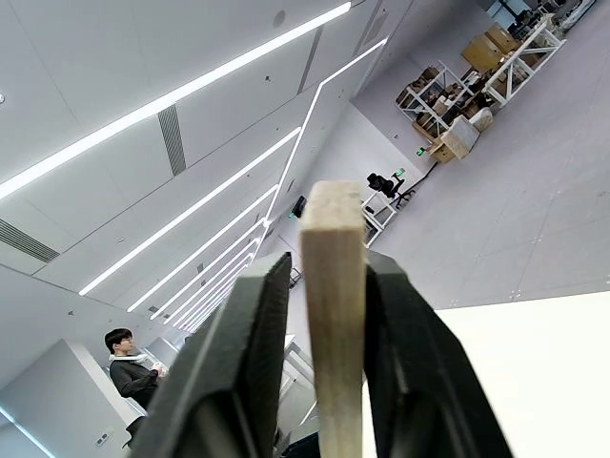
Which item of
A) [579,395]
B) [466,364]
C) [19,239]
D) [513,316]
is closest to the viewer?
[466,364]

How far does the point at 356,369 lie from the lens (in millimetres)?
78

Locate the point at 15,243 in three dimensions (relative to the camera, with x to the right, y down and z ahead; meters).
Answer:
(-2.153, 0.004, 2.057)

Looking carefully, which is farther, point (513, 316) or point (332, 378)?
point (513, 316)

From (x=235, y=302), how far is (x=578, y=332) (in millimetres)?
530

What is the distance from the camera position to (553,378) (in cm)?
39.1

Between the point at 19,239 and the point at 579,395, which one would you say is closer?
the point at 579,395

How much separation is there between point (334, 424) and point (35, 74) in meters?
2.135

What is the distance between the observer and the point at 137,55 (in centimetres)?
175.7

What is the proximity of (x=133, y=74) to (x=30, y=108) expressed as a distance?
0.594 metres

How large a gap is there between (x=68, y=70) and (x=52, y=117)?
0.299m

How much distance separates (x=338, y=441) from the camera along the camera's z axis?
0.307ft

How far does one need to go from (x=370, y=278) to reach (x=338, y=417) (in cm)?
4.4

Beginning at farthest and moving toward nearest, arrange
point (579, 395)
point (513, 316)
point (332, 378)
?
point (513, 316), point (579, 395), point (332, 378)

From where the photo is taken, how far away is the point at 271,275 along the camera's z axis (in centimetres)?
7.9

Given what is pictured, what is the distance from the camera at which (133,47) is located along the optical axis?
1.704 metres

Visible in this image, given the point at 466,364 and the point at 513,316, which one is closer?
the point at 466,364

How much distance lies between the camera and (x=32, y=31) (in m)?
1.247

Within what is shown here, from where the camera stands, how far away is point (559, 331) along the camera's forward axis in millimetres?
434

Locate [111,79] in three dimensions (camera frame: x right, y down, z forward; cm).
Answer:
(-123.7, -98.7, 174.4)

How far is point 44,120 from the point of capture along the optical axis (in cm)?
161.8

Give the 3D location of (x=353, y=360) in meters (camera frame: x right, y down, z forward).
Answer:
(0.010, 0.031, 0.076)
